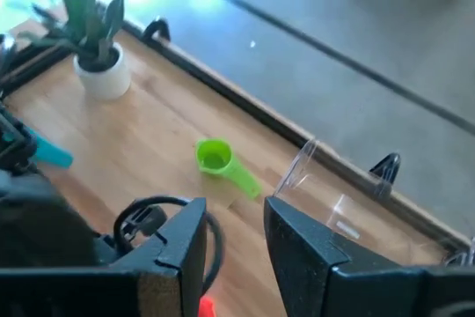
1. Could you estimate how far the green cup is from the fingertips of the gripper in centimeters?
43.2
